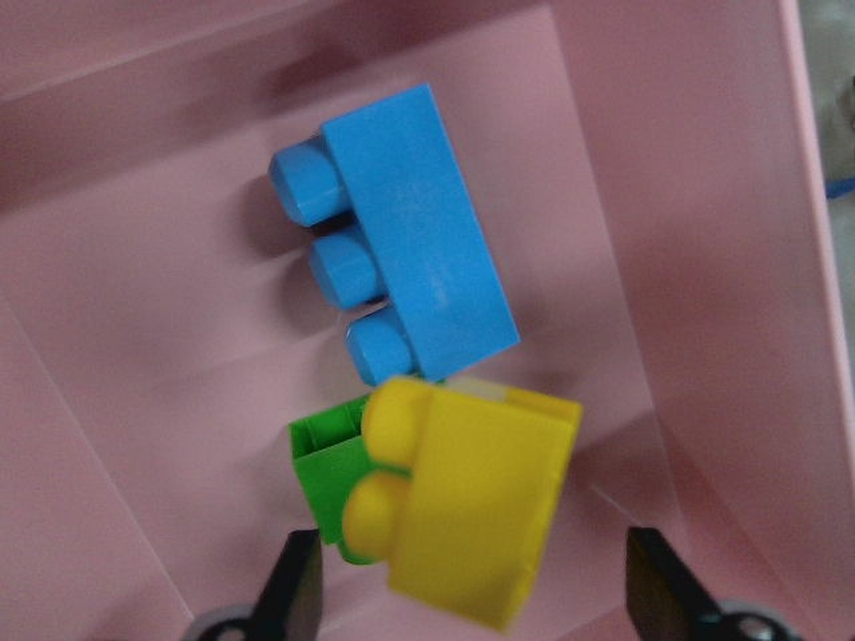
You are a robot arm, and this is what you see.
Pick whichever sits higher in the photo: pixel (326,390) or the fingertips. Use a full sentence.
Pixel (326,390) is higher in the photo.
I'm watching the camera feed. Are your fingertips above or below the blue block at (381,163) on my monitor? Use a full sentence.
The fingertips appear below the blue block at (381,163) in the picture.
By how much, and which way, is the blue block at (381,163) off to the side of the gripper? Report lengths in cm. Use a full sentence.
The TCP must translate sideways to align with the blue block at (381,163), by 2.9 cm to the left.
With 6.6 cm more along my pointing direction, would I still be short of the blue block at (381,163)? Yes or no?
No.
